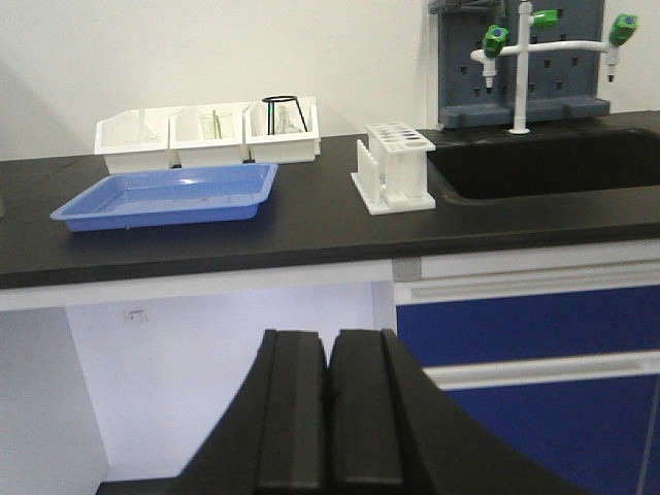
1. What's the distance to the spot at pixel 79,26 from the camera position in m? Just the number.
1.25
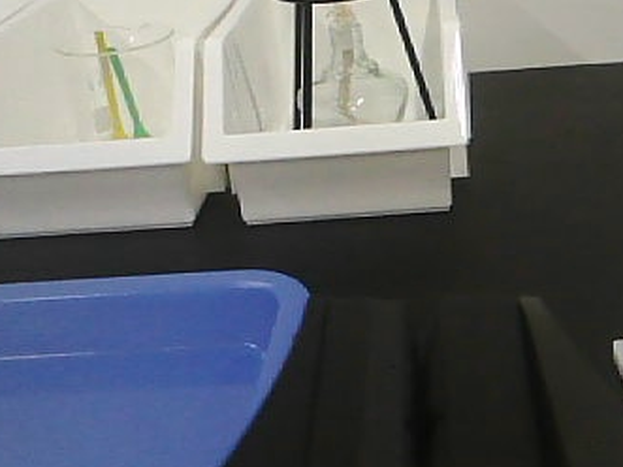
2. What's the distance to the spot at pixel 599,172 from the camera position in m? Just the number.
0.59
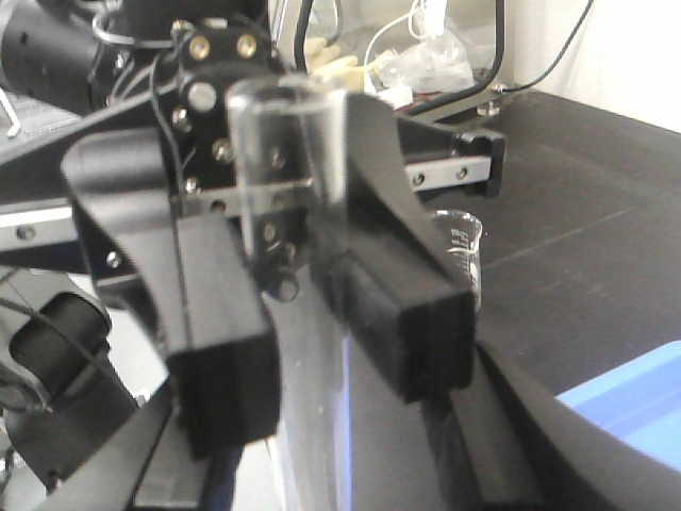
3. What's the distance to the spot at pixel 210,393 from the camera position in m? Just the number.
0.07
